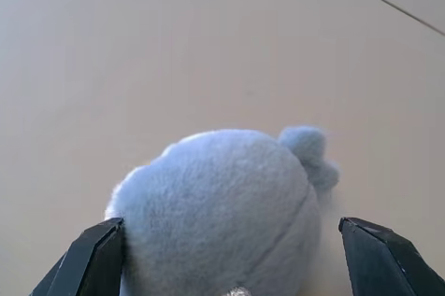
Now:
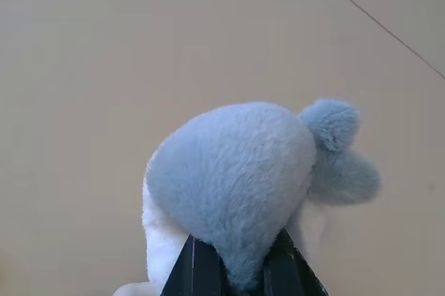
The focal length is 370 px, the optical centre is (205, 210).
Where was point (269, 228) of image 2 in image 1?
moved
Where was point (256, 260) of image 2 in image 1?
moved
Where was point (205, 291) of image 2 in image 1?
on the gripper
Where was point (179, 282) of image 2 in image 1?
on the gripper
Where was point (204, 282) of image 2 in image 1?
on the gripper
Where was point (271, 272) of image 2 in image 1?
on the gripper
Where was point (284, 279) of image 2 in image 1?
on the gripper
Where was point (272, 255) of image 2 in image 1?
on the gripper
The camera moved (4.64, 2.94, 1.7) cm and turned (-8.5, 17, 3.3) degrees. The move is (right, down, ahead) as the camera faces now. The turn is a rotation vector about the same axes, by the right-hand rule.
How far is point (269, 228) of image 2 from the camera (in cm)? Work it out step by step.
Same point in image 1: it moved, so can't triangulate
Depth by eye: about 10.8 cm
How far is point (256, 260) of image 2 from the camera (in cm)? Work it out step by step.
Same point in image 1: it moved, so can't triangulate
Depth by eye: about 10.5 cm
